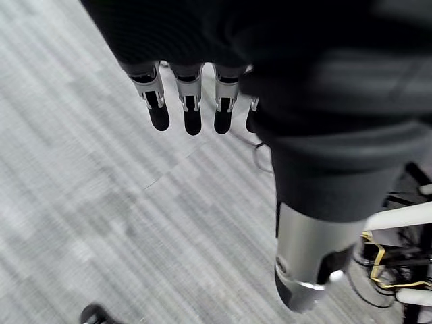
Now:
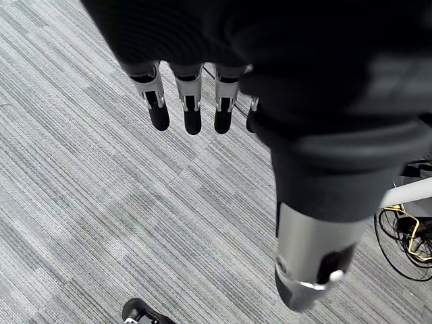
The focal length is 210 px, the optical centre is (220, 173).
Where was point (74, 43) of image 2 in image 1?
[65, 35]
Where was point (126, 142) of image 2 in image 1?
[106, 142]
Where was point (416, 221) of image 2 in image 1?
[380, 249]
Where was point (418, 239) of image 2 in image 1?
[383, 266]
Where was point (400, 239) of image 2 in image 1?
[365, 264]
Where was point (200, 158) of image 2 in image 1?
[181, 167]
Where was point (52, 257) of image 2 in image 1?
[10, 252]
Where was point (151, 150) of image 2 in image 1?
[131, 152]
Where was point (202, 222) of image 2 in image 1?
[175, 230]
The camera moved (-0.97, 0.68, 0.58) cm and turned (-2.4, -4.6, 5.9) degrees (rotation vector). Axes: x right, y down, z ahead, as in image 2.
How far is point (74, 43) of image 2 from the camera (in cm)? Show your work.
Match in image 1: (65, 35)
Lens distortion: small
With the camera's turn undone = (65, 35) rotated by (2.4, 4.6, -5.9) degrees = (73, 46)
Parallax in y = 46 - 43 = 3 px, too small to triangulate
Depth ≈ 72.7 cm
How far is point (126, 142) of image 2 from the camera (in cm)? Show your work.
Match in image 1: (106, 142)
Lens distortion: small
With the camera's turn undone = (106, 142) rotated by (2.4, 4.6, -5.9) degrees = (123, 145)
Parallax in x = 123 - 126 = -3 px, too small to triangulate
Depth ≈ 64.4 cm
